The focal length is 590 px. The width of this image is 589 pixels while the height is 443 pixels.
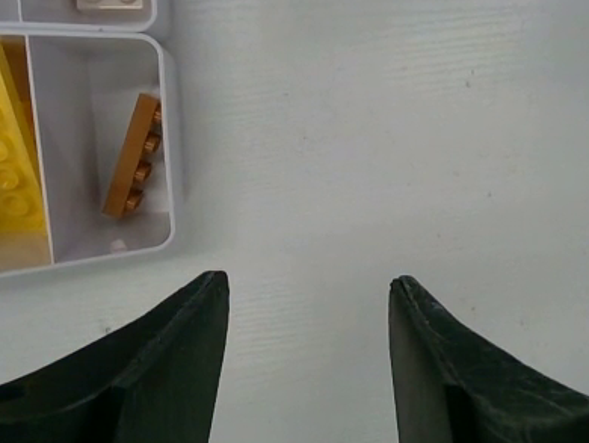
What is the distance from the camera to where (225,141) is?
333 mm

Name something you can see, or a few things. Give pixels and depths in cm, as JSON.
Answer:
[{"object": "orange-brown lego", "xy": [132, 156], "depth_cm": 29.4}, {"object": "white tray", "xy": [163, 111], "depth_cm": 25.9}]

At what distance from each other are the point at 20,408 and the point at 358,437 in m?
0.340

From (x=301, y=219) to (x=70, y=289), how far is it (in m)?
0.137

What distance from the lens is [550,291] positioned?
37.0cm

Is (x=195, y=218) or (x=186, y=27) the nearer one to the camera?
(x=186, y=27)

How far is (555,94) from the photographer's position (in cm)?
34.4

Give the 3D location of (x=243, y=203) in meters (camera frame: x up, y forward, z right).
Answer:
(0.010, 0.341, -0.028)

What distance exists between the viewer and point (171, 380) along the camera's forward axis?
0.331 feet

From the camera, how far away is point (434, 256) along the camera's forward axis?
358mm

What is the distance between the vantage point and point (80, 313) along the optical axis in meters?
0.345

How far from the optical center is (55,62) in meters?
0.255

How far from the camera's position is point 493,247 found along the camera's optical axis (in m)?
0.361

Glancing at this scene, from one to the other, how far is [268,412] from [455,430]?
0.317 meters

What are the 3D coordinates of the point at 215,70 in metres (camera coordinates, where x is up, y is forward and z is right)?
(0.082, 0.325, -0.043)

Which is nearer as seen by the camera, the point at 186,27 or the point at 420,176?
the point at 186,27

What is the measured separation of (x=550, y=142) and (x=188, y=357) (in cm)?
30.6

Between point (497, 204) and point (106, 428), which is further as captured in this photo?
point (497, 204)
